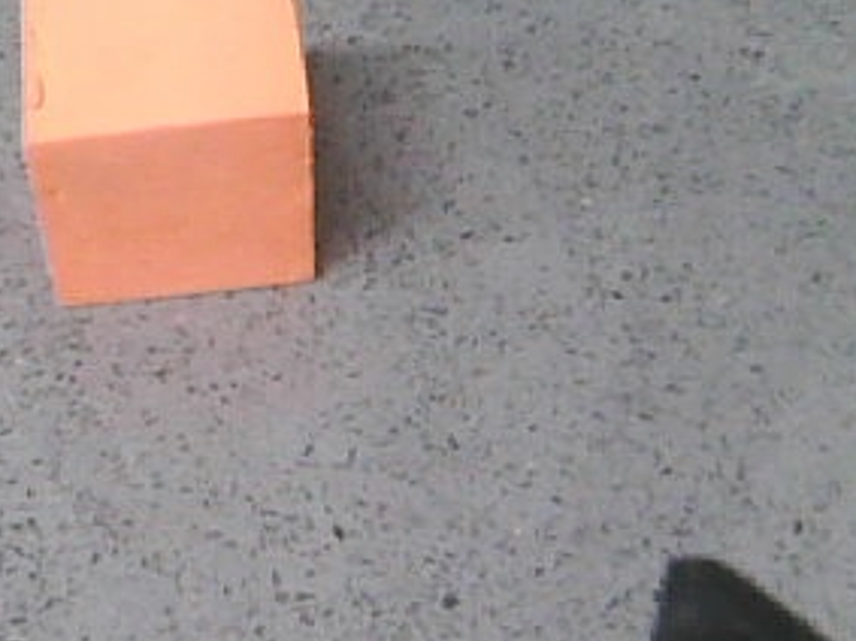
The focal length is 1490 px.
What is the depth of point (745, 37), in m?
0.393
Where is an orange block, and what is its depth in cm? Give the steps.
Location: (167, 107)
Endpoints: (26, 130), (305, 101)
Size in the image = √((305 − 26)² + (130 − 101)²) = 281 px
Real size ≈ 5.8 cm
Depth = focal length × real size ÷ size in the image = 1490 × 5.8 ÷ 281 = 30.8 cm
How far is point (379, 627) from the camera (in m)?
0.301
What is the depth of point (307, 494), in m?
0.320
